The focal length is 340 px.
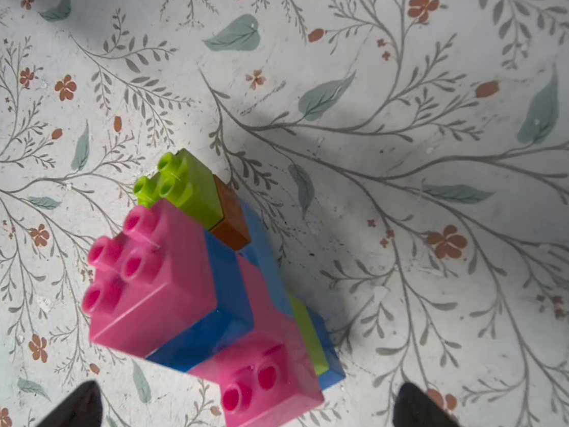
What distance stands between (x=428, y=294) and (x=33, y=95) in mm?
271

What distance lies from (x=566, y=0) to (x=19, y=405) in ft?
1.262

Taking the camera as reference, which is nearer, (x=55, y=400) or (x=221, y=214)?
(x=221, y=214)

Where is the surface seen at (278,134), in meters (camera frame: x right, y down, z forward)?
(-0.004, -0.040, 0.187)

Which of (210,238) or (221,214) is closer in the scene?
(210,238)

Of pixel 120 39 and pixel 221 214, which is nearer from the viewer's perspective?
pixel 221 214

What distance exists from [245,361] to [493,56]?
16.5cm

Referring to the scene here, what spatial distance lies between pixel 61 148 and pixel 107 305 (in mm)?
175

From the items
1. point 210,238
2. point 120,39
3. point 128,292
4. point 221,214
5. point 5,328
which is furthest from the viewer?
point 5,328

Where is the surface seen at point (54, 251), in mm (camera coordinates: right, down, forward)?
(-157, 24, 219)

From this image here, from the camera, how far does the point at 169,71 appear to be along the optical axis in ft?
0.650

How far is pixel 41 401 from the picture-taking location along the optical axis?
226 millimetres

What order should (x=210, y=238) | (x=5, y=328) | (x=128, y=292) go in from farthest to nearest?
(x=5, y=328)
(x=210, y=238)
(x=128, y=292)

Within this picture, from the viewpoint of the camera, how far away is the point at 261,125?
188 mm

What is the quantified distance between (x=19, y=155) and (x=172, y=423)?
197 millimetres

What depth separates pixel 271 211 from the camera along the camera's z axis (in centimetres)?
18.9

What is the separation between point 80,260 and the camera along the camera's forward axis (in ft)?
0.706

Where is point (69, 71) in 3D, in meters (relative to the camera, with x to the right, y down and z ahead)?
(-0.144, -0.088, 0.212)

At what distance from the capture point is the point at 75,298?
217 millimetres

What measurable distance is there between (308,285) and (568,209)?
0.120 m

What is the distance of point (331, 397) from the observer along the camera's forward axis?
18.6 cm

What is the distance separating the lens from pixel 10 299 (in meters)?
0.228

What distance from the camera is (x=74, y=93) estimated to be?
21.2 centimetres
